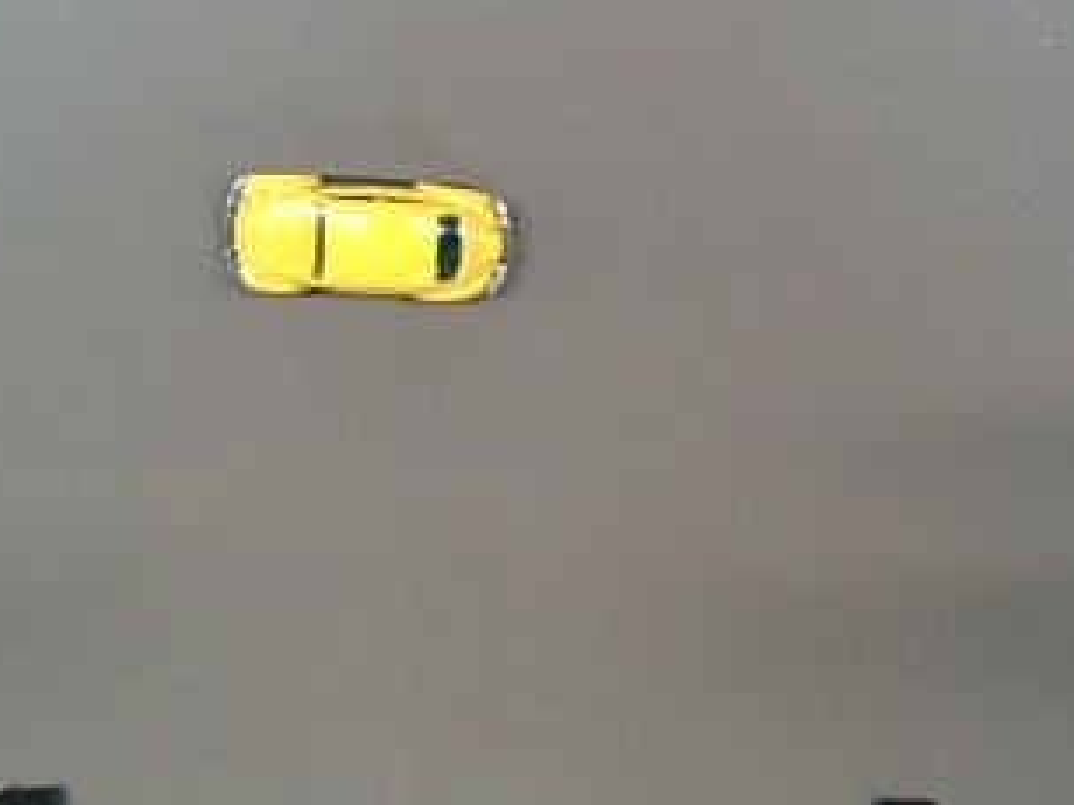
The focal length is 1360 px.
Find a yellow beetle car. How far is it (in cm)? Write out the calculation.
Position in the image: (302, 232)
Edge pixels: (224, 229), (514, 246)
Size in pixels = sqrt((514 - 224)^2 + (246 - 229)^2) = 290 px
Physical size: about 11.3 cm
Distance from the camera = focal length * physical size / size in pixels = 1360 * 11.3 / 290 = 53.0 cm
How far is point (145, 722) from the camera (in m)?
0.585
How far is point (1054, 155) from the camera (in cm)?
54.6
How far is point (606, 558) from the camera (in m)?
0.574
